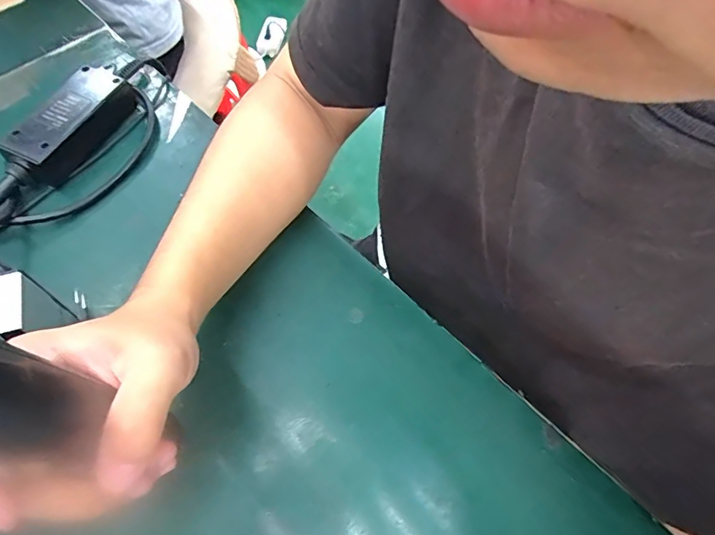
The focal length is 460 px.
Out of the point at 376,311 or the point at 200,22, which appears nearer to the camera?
the point at 376,311

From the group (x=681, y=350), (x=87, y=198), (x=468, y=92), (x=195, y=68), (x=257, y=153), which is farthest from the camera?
(x=195, y=68)

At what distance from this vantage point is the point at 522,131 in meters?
0.261

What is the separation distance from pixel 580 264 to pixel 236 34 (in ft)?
2.729

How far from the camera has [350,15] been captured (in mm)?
303

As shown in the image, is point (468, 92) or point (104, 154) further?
point (104, 154)

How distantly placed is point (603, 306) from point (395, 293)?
0.479 feet

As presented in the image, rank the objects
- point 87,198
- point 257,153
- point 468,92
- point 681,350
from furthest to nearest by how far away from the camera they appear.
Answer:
point 87,198, point 257,153, point 468,92, point 681,350

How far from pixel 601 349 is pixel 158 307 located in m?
0.245

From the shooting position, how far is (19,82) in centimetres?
43.7

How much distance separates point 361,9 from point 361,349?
0.730ft

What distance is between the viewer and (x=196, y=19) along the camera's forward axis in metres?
0.866

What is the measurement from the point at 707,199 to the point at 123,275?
1.175 feet

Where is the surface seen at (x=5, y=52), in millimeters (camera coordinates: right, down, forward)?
(-358, -218, 454)

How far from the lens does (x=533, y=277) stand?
11.33 inches

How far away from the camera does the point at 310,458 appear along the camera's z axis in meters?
0.296

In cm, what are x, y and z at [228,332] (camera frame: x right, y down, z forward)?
(-9.6, 4.8, 33.5)

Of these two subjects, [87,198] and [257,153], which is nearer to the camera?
[257,153]

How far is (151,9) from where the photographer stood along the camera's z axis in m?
0.723

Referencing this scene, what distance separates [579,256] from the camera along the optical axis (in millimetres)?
255

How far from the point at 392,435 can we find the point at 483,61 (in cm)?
23.1

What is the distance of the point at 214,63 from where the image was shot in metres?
0.859

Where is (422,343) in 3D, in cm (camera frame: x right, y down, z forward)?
(4.6, 5.6, 33.8)
